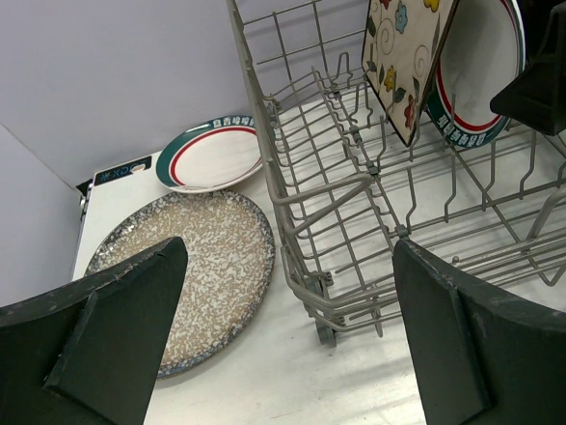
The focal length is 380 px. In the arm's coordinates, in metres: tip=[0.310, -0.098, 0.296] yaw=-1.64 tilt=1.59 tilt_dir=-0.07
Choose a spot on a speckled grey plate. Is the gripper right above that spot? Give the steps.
Speckled grey plate: at (226, 232)
Spot straight below the gripper: (356, 409)
Error right in the image ≈ -0.160 m
Error up in the image ≈ 0.226 m
Image right, in the arm's axes = (cos(yaw), sin(yaw)) = (cos(-1.64), sin(-1.64)) = (-0.069, -0.998)
Image up, in the arm's axes = (-sin(yaw), cos(yaw)) = (0.998, -0.069)
Move = error right * image right + error up * image up = -0.160 * (-0.069, -0.998) + 0.226 * (0.998, -0.069) = (0.237, 0.144) m
Target = tip + move = (0.310, -0.098) + (0.237, 0.144) = (0.547, 0.046) m
Length of the move = sqrt(0.237^2 + 0.144^2) = 0.277 m
Lined up (within 0.02 m)? 0.277 >= 0.02, so no
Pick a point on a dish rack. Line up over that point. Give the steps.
Dish rack: at (511, 210)
Spot straight below the gripper: (356, 409)
Error right in the image ≈ 0.206 m
Error up in the image ≈ 0.206 m
Image right, in the arm's axes = (cos(yaw), sin(yaw)) = (cos(-1.64), sin(-1.64)) = (-0.069, -0.998)
Image up, in the arm's axes = (-sin(yaw), cos(yaw)) = (0.998, -0.069)
Move = error right * image right + error up * image up = 0.206 * (-0.069, -0.998) + 0.206 * (0.998, -0.069) = (0.191, -0.220) m
Target = tip + move = (0.310, -0.098) + (0.191, -0.220) = (0.501, -0.318) m
Length of the move = sqrt(0.191^2 + (-0.220)^2) = 0.291 m
Lined up to begin with (within 0.02 m)? 0.291 >= 0.02, so no
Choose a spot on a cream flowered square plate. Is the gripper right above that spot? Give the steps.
Cream flowered square plate: at (412, 5)
Spot straight below the gripper: (356, 409)
Error right in the image ≈ 0.118 m
Error up in the image ≈ 0.378 m
Image right, in the arm's axes = (cos(yaw), sin(yaw)) = (cos(-1.64), sin(-1.64)) = (-0.069, -0.998)
Image up, in the arm's axes = (-sin(yaw), cos(yaw)) = (0.998, -0.069)
Move = error right * image right + error up * image up = 0.118 * (-0.069, -0.998) + 0.378 * (0.998, -0.069) = (0.369, -0.144) m
Target = tip + move = (0.310, -0.098) + (0.369, -0.144) = (0.679, -0.242) m
Length of the move = sqrt(0.369^2 + (-0.144)^2) = 0.396 m
Lined up (within 0.02 m)? 0.396 >= 0.02, so no
